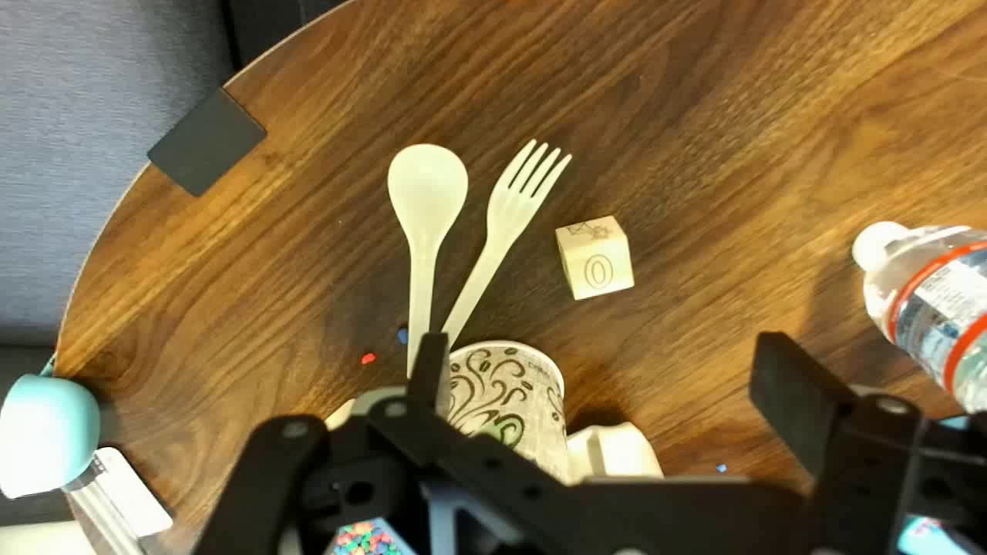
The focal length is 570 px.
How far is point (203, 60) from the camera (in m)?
0.85
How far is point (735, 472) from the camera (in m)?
0.41
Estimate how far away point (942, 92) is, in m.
0.27
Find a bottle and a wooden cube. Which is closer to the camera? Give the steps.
Bottle: at (936, 301), depth ≈ 23.4 cm
Wooden cube: at (594, 257), depth ≈ 27.3 cm
Comparison: 23.4 < 27.3
Answer: bottle
